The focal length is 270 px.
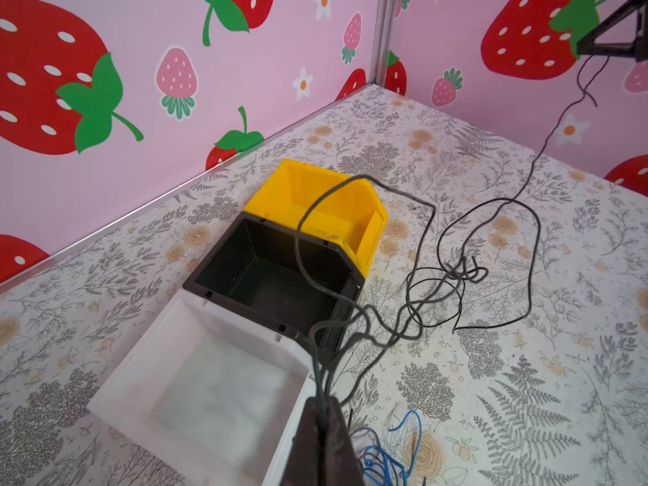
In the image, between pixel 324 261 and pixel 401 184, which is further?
pixel 401 184

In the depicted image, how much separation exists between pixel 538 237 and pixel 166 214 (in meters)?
0.620

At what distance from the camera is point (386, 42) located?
745 millimetres

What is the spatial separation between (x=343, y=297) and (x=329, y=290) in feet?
0.194

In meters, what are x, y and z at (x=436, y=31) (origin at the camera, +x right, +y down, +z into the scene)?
(0.264, -0.464, 0.660)

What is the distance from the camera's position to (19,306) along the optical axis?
0.367 metres

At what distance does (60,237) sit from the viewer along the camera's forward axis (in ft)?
1.434

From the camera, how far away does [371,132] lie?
62.3 cm

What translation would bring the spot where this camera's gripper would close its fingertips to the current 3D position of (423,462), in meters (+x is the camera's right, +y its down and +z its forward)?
(0.102, 0.153, 0.175)

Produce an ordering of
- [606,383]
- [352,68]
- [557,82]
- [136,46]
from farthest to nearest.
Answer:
1. [352,68]
2. [557,82]
3. [136,46]
4. [606,383]

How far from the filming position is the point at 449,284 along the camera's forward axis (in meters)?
0.389

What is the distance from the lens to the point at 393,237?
443 millimetres

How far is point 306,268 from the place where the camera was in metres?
0.383

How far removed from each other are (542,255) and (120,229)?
26.67 inches

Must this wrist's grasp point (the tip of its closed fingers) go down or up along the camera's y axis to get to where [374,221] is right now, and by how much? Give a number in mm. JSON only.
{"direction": "up", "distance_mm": 84}

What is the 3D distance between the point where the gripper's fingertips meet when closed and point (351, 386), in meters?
0.242

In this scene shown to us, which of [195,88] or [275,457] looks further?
[195,88]

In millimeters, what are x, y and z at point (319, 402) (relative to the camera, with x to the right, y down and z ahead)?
(-1, 48, 86)

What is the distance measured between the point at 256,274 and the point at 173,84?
326 mm

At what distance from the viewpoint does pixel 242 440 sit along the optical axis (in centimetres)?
27.5

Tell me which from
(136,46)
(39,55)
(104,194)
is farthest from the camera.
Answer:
(104,194)

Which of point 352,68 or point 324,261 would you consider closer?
point 324,261

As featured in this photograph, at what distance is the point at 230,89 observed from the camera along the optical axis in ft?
1.725

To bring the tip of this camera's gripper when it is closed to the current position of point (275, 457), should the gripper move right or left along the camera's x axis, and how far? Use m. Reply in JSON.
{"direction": "left", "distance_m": 0.041}

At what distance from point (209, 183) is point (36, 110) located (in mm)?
230

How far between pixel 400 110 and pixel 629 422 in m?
0.641

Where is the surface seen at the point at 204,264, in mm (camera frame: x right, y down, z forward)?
(-139, 24, 313)
